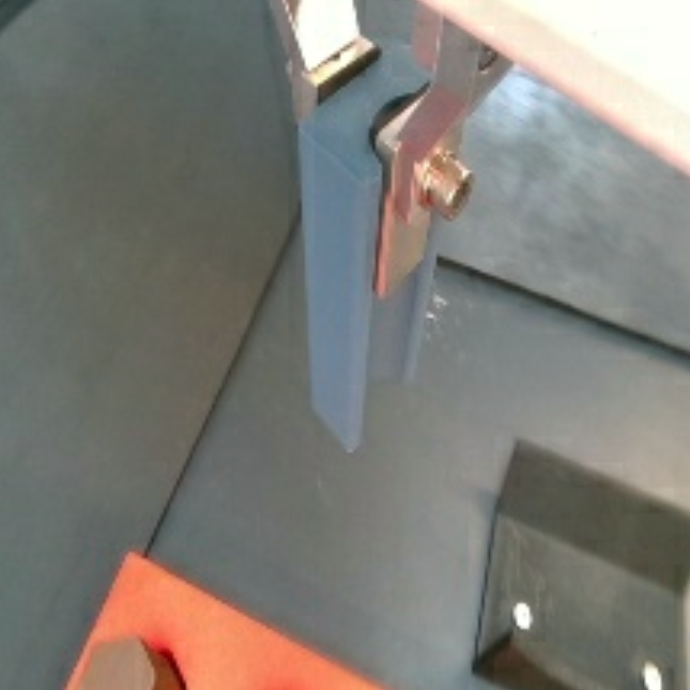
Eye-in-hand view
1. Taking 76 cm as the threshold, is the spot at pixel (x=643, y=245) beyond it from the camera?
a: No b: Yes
a
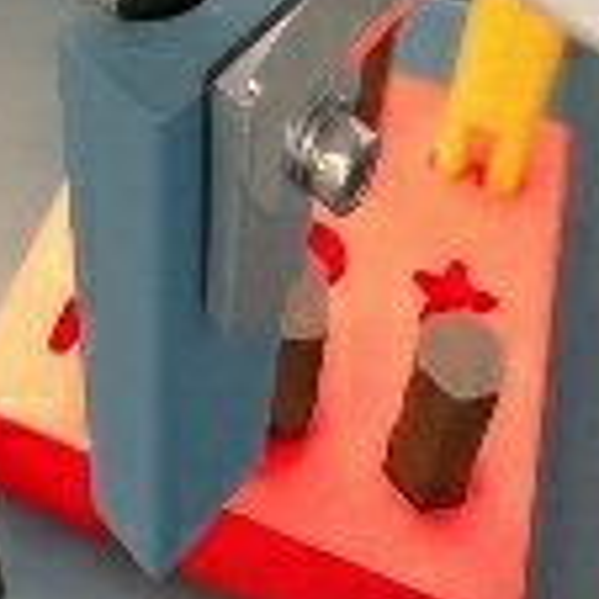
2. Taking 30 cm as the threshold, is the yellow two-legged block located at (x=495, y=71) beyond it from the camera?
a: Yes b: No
a
